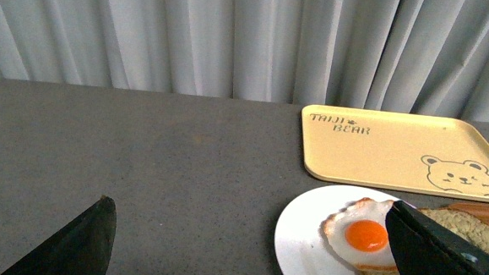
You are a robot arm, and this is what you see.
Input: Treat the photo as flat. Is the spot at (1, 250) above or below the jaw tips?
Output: below
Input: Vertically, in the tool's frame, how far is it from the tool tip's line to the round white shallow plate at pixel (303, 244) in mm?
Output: down 224 mm
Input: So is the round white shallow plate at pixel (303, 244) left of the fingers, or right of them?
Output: right
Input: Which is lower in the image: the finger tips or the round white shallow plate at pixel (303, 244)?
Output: the round white shallow plate at pixel (303, 244)
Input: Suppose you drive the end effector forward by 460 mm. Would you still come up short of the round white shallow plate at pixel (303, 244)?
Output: no
